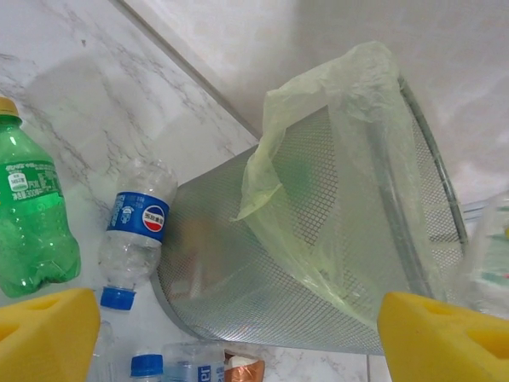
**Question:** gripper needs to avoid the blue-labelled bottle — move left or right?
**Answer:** right

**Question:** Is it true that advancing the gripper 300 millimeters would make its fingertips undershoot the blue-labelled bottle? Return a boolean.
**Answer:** false

